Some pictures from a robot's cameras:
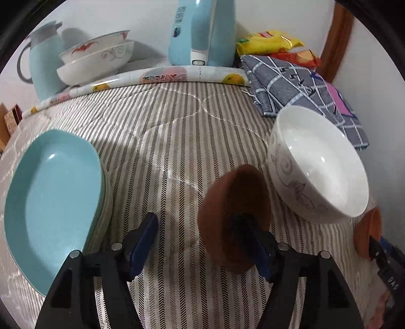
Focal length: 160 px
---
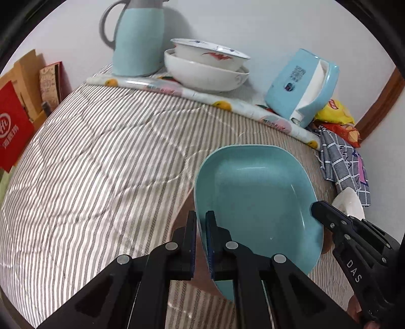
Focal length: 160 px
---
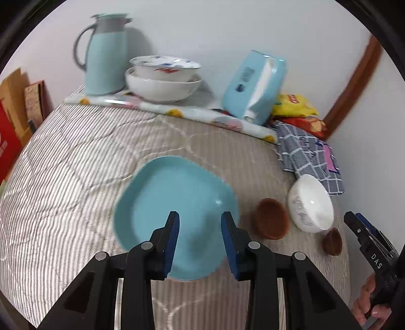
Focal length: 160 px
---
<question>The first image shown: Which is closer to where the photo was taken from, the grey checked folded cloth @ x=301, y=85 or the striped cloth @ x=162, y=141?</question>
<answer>The striped cloth</answer>
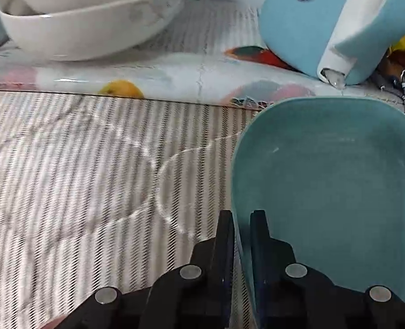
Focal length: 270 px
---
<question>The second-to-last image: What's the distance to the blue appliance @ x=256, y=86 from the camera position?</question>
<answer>12 inches</answer>
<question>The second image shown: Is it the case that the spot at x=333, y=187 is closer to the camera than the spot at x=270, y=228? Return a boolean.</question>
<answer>False</answer>
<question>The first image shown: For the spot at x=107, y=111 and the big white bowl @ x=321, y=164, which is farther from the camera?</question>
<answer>The spot at x=107, y=111</answer>
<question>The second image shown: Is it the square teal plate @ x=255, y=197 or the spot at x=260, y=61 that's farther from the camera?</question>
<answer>The spot at x=260, y=61</answer>
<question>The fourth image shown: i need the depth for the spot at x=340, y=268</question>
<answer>5 inches</answer>
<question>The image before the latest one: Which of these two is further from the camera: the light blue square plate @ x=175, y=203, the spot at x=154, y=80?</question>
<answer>The spot at x=154, y=80</answer>
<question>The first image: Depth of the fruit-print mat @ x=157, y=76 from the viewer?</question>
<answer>8 inches</answer>
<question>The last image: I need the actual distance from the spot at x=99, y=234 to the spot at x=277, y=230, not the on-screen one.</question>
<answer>4 inches</answer>
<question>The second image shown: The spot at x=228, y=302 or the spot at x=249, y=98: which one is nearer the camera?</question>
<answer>The spot at x=228, y=302</answer>
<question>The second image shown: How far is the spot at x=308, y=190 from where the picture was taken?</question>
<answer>6 inches</answer>
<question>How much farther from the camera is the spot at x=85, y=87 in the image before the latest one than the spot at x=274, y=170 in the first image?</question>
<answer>7 inches</answer>
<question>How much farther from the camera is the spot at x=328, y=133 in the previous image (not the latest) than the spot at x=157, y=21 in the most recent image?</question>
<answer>12 inches</answer>
